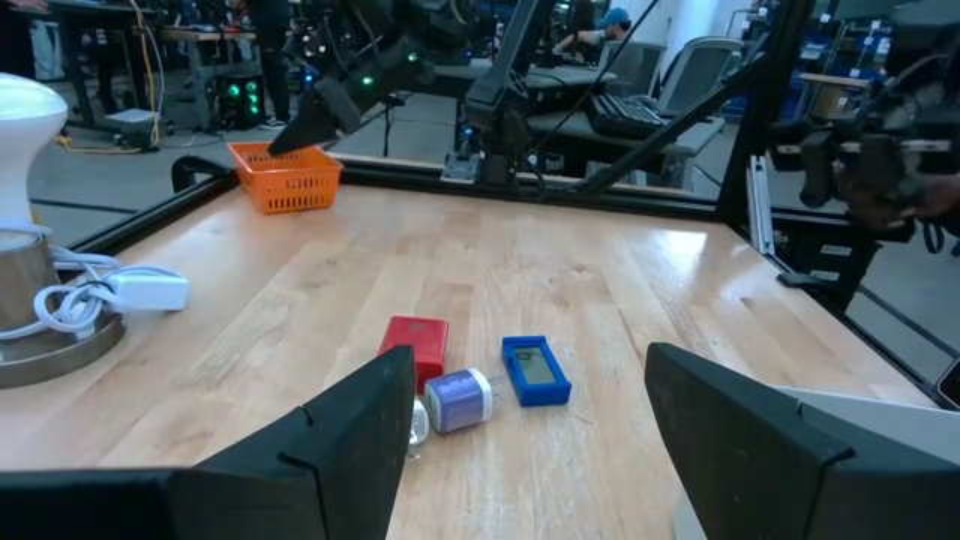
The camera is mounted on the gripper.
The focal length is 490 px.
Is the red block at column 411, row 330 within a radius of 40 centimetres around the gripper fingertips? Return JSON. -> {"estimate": true}
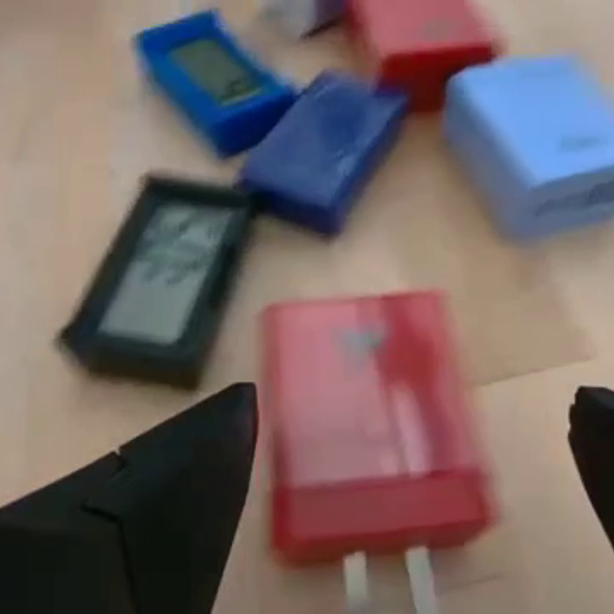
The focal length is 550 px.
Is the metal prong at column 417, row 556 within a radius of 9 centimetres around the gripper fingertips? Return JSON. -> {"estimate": true}
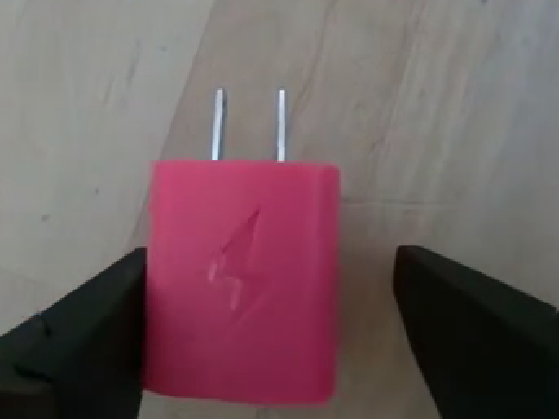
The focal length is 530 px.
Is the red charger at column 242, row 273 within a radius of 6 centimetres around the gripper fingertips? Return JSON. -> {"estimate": true}
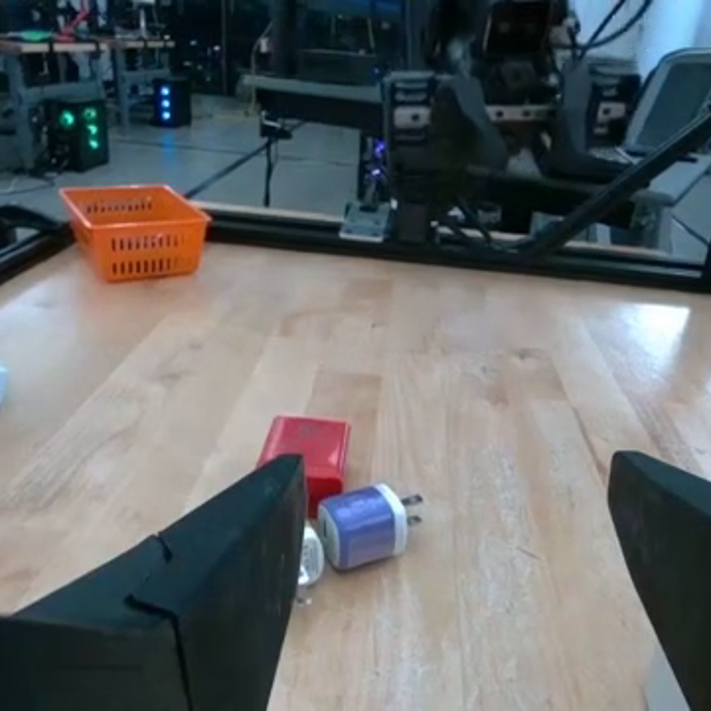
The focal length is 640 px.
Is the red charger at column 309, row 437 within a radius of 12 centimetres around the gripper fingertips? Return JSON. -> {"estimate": false}
